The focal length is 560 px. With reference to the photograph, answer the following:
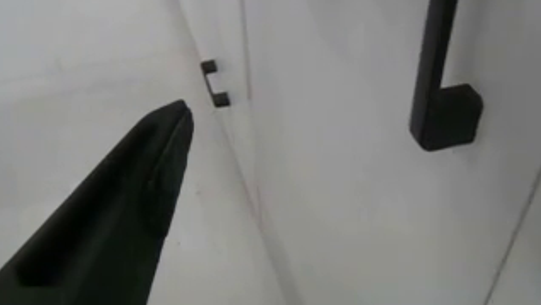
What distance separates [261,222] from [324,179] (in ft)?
1.459

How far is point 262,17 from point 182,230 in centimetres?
50.9

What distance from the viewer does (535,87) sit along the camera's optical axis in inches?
5.32

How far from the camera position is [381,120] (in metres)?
0.255

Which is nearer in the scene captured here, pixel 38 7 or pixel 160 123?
pixel 160 123

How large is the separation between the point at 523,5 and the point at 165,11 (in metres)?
1.256

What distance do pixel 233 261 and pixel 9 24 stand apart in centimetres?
85.0

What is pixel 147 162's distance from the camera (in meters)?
0.107

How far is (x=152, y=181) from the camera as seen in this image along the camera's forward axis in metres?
0.107

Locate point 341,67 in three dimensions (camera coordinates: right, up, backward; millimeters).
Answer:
(38, 46, -301)

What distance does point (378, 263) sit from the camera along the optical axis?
1.033 ft

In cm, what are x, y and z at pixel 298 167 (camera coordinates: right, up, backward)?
(2.5, -1.4, -49.1)

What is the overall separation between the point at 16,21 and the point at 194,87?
1.633 feet

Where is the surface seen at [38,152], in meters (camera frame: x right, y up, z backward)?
(-0.401, 0.000, -1.049)

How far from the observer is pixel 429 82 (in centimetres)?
15.7

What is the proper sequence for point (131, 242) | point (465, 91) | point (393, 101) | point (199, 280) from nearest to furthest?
point (131, 242) → point (465, 91) → point (393, 101) → point (199, 280)

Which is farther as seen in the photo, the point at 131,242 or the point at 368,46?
the point at 368,46

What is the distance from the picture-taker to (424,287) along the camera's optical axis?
24.9cm

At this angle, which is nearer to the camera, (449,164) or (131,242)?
(131,242)

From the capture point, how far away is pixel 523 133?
145 mm

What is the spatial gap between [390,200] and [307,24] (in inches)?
5.43

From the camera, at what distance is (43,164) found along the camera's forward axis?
40.45 inches

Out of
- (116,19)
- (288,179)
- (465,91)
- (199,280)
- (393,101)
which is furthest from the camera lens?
(116,19)
